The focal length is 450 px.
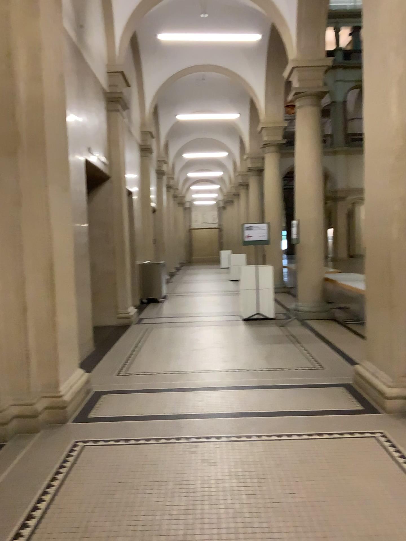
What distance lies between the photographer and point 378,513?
7.99ft

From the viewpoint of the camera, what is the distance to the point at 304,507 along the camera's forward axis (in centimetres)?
251

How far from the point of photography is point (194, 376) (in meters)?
4.89

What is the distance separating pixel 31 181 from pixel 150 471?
2.47 m

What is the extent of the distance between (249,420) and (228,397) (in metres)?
0.57

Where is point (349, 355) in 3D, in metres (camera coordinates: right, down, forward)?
(1.56, 0.92, 4.84)

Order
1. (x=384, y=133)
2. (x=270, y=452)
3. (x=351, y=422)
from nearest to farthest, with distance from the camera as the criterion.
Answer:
(x=270, y=452) → (x=351, y=422) → (x=384, y=133)

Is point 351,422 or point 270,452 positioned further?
point 351,422

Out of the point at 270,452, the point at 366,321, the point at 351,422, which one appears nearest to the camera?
the point at 270,452

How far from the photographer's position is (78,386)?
432 cm

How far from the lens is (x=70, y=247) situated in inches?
162

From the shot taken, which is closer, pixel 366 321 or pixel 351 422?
pixel 351 422

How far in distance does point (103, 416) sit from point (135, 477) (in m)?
1.11

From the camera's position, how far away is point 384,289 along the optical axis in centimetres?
398

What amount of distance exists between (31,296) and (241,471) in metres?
2.17

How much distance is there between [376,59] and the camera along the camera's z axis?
3.85 metres

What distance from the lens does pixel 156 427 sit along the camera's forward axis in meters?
3.64

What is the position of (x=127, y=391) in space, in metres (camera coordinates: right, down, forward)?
(-0.77, 1.22, 4.52)

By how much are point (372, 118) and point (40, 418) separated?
3.76 m

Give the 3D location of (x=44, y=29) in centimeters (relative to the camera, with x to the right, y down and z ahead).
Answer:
(-133, -200, 376)

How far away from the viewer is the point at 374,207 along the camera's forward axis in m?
4.00

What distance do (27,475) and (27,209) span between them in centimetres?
203
